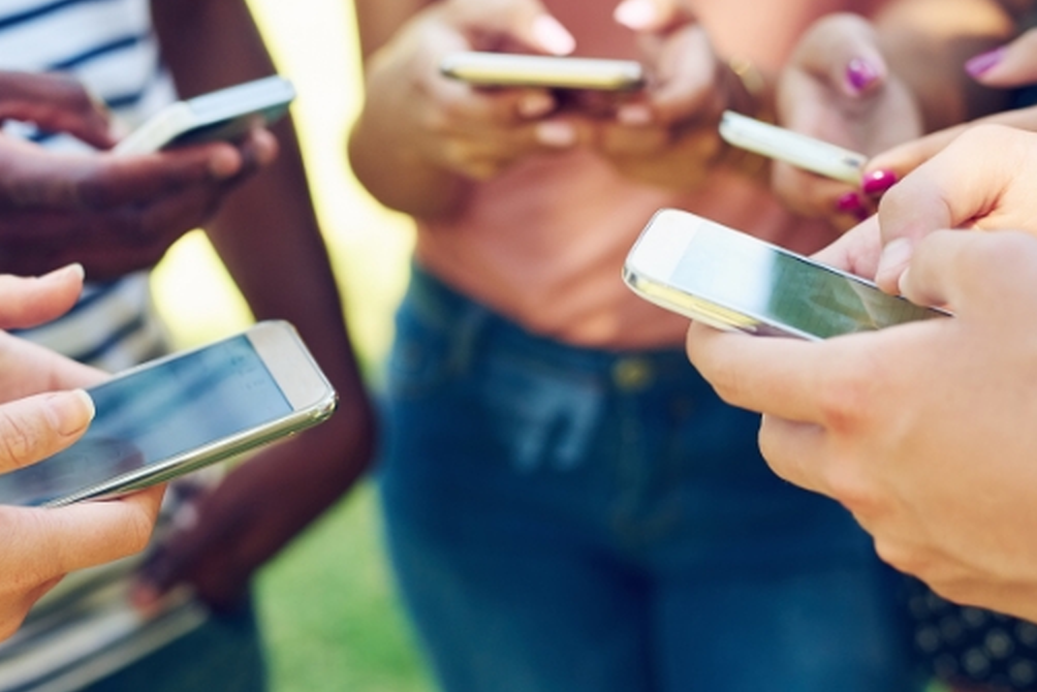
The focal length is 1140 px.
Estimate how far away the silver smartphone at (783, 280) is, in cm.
75.1
